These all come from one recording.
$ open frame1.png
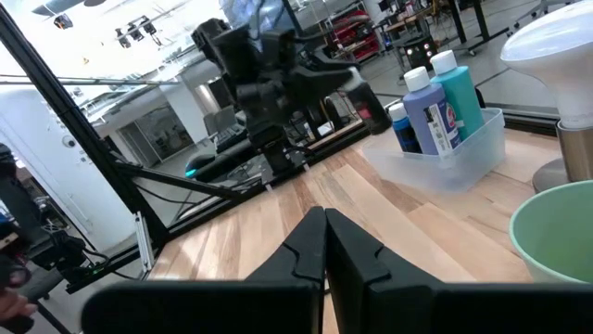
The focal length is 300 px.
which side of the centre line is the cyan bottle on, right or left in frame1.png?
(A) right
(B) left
A
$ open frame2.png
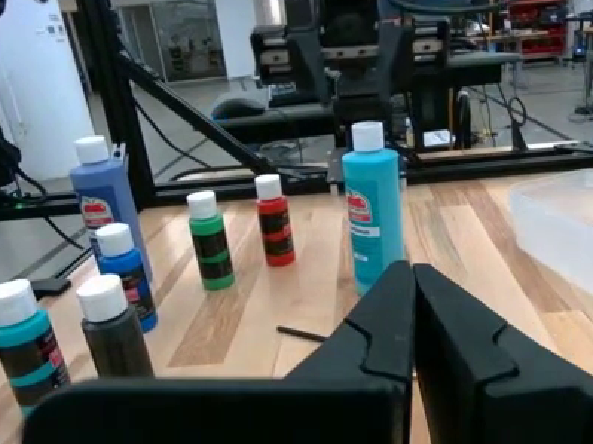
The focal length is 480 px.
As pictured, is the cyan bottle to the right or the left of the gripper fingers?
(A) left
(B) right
A
